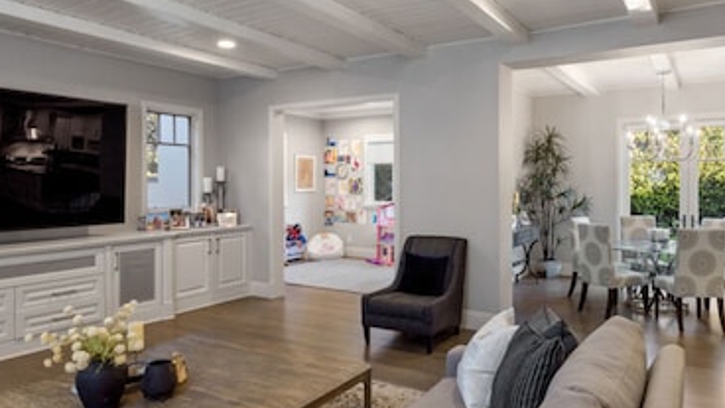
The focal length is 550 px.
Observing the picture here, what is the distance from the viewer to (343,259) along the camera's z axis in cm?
1039

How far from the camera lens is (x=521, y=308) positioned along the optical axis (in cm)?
589

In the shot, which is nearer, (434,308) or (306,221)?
(434,308)

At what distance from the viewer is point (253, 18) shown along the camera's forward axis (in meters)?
4.72

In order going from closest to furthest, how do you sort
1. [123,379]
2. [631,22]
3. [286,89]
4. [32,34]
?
[123,379]
[631,22]
[32,34]
[286,89]

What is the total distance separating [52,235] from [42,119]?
1065 mm

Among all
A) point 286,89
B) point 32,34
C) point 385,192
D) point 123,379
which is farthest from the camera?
point 385,192

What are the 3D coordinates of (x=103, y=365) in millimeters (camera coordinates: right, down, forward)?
(-1036, 663, 2287)

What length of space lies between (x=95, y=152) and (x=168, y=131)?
1.26m

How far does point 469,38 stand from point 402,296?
2.43 meters

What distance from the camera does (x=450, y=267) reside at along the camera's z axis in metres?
4.89

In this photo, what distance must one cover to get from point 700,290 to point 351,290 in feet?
13.3

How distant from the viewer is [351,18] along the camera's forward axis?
4421mm

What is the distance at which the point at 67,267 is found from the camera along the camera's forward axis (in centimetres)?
496

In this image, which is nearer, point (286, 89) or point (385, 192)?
point (286, 89)

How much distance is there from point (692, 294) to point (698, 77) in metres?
3.33

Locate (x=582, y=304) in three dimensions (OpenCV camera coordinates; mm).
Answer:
(2409, 1100, 5662)

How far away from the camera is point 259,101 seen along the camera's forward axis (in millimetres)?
6731

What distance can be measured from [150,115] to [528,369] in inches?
223

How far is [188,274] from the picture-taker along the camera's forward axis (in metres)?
6.15

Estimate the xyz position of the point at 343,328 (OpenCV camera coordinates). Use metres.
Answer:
(-0.16, 1.21, 5.22)

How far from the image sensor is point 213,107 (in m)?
7.07

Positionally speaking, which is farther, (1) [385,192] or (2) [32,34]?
(1) [385,192]
